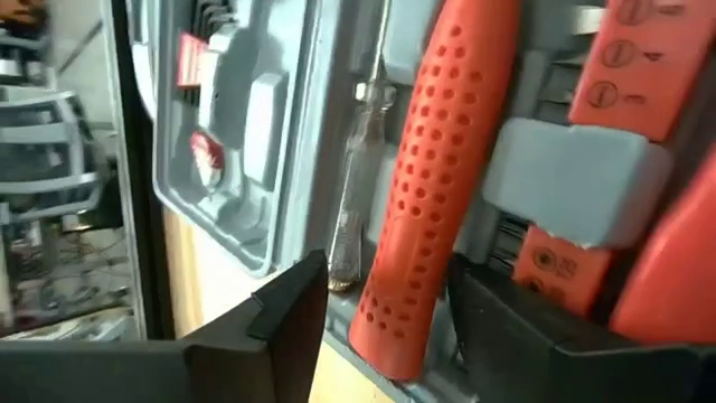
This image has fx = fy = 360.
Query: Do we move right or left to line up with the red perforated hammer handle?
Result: From what I can see, right.
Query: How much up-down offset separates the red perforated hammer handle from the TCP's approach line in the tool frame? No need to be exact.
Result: 5 cm up in the wrist view.
